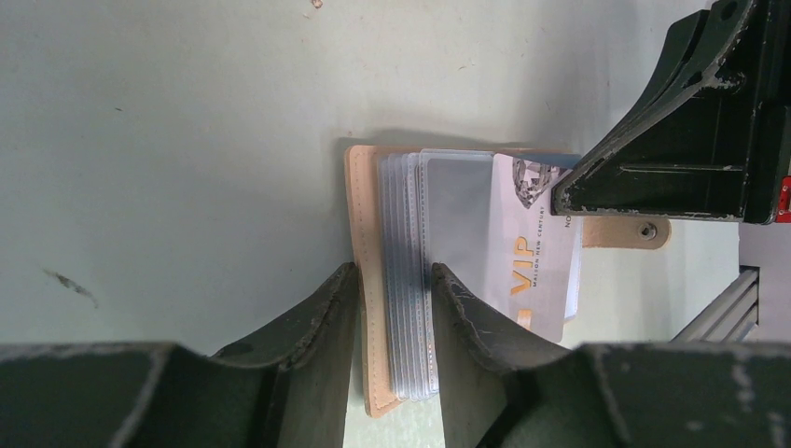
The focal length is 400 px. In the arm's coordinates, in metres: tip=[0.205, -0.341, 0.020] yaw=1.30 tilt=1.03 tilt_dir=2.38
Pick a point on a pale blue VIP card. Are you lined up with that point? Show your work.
Pale blue VIP card: pixel (534, 271)
Spot straight below the gripper: (392, 273)
Offset right in the picture ≈ 0.084 m
Offset up in the picture ≈ -0.006 m
Picture right, in the arm's axes = (cos(yaw), sin(yaw)) = (cos(1.30), sin(1.30)) = (0.267, 0.964)
Picture up, in the arm's axes = (-sin(yaw), cos(yaw)) = (-0.964, 0.267)
Move = offset right * picture right + offset up * picture up = 0.084 * (0.267, 0.964) + (-0.006) * (-0.964, 0.267) = (0.028, 0.079) m
New position = tip + move = (0.205, -0.341) + (0.028, 0.079) = (0.233, -0.262) m
Length of the move = sqrt(0.028^2 + 0.079^2) = 0.084 m
Lined up (within 0.02 m)? 0.084 >= 0.02, so no
